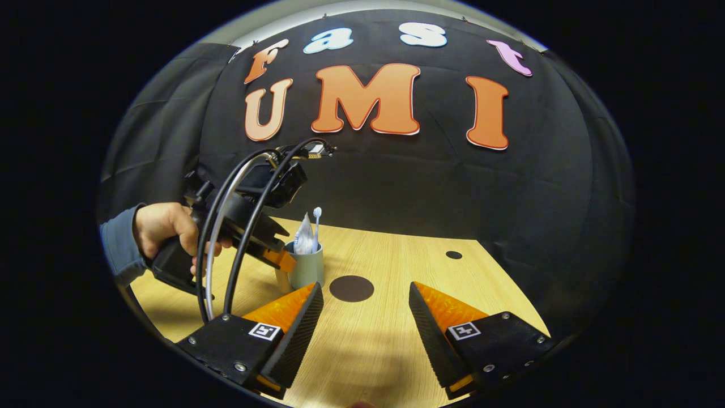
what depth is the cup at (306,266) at Looks like 306 millimeters.
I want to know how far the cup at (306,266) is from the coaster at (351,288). I'd say 111 millimeters.
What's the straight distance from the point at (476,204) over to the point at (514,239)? approx 272 millimeters
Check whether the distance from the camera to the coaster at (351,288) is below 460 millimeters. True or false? true
